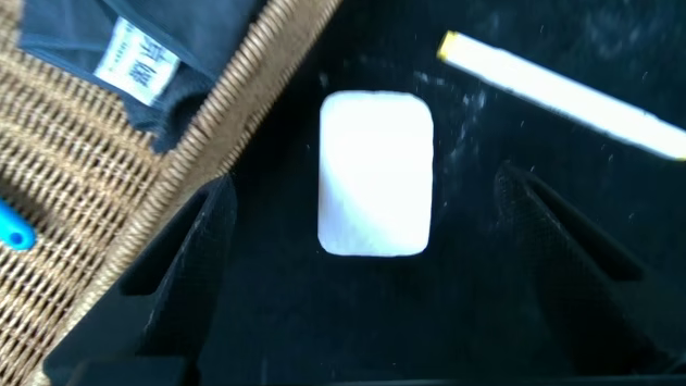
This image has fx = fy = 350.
(1) In this picture, how far from the camera is the spot at pixel x=547, y=261?
Solution: The depth is 0.093m.
(2) Where along the depth axis is the pen near x=561, y=90, counting from the camera?
Solution: 0.195m.
(3) Along the viewing direction, how far away is the spot at pixel x=335, y=271?
Solution: Approximately 0.206m.
(4) How much extra distance from the camera does the spot at pixel x=15, y=224 have compared with the spot at pixel x=151, y=325?
Solution: The spot at pixel x=15, y=224 is farther by 0.107m.
(5) depth check: the block near x=376, y=172 vs the spot at pixel x=626, y=318, which is farther
Solution: That's the block near x=376, y=172.
(6) I want the one farther from the camera, the spot at pixel x=271, y=179 or the spot at pixel x=202, y=137.
Solution: The spot at pixel x=271, y=179 is further.
(7) How far is the block near x=376, y=172 from the pen near x=561, y=90?
Solution: Looks like 0.115m.
